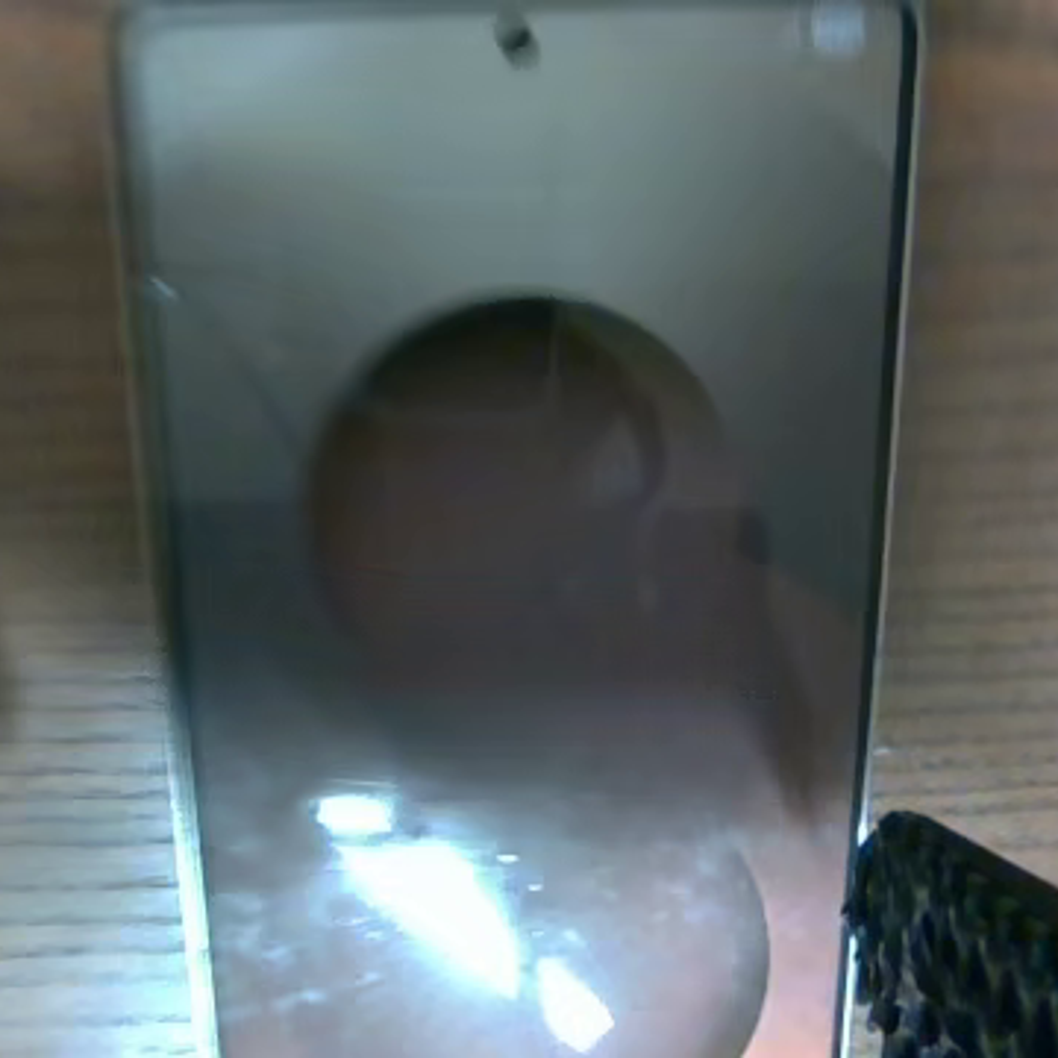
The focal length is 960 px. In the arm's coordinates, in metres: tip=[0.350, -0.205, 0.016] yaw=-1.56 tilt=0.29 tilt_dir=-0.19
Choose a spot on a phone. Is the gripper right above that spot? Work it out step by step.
Phone: at (524, 589)
Spot straight below the gripper: (391, 781)
Gap right in the picture ~ 0.015 m
Gap up in the picture ~ 0.025 m
Picture right, in the arm's axes = (cos(yaw), sin(yaw)) = (cos(-1.56), sin(-1.56)) = (0.011, -1.000)
Picture up, in the arm's axes = (-sin(yaw), cos(yaw)) = (1.000, 0.011)
Move = gap right * picture right + gap up * picture up = 0.015 * (0.011, -1.000) + 0.025 * (1.000, 0.011) = (0.025, -0.015) m
Target = tip + move = (0.350, -0.205) + (0.025, -0.015) = (0.375, -0.220) m
Length of the move = sqrt(0.025**2 + (-0.015)**2) = 0.029 m
Lined up (within 0.02 m)? 0.029 >= 0.02, so no
